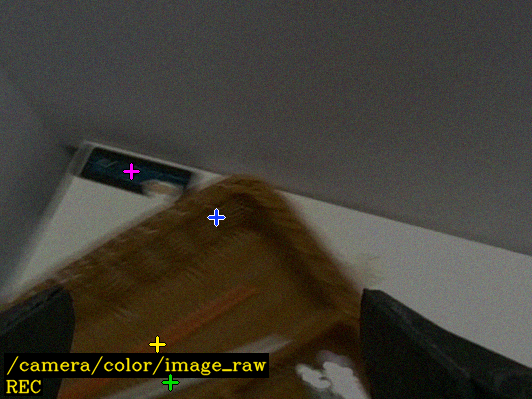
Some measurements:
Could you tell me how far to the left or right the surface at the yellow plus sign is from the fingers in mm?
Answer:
50 millimeters left
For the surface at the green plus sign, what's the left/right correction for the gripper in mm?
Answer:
39 millimeters left
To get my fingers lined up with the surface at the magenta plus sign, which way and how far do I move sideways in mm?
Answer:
85 millimeters left
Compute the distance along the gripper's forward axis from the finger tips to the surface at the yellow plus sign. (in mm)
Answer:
Around 99 millimeters
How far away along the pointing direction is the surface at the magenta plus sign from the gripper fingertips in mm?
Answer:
Around 252 millimeters
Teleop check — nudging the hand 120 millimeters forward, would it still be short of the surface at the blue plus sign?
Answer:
Yes
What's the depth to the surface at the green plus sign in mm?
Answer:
Around 362 millimeters
